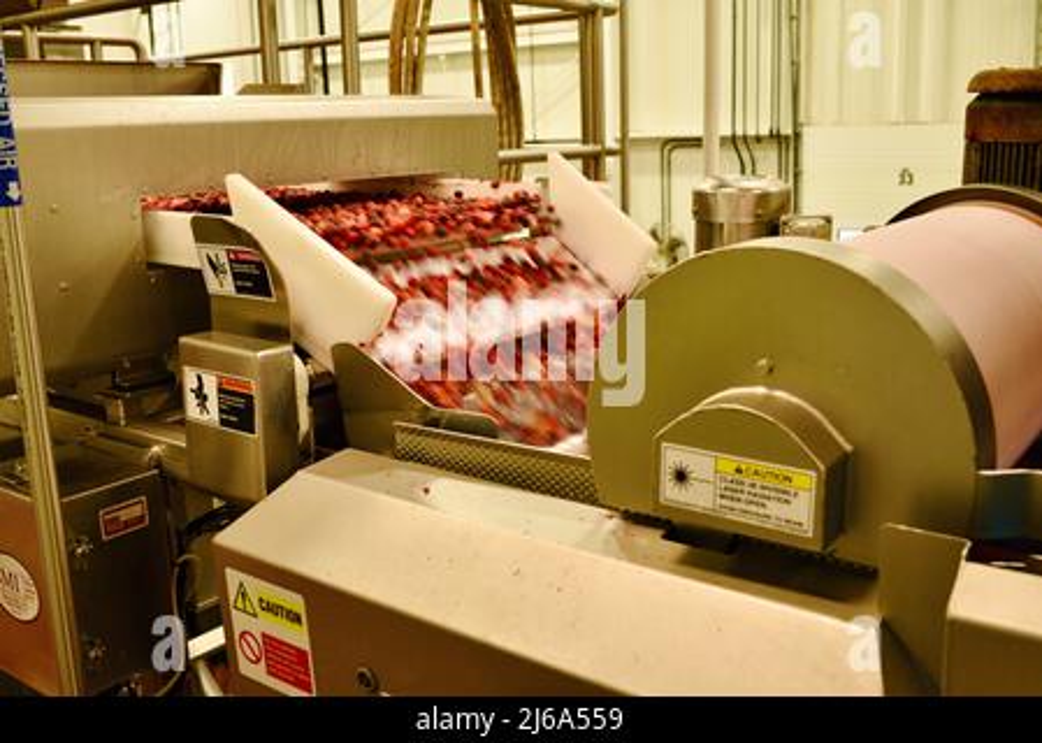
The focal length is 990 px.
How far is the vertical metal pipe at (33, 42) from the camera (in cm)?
313.3
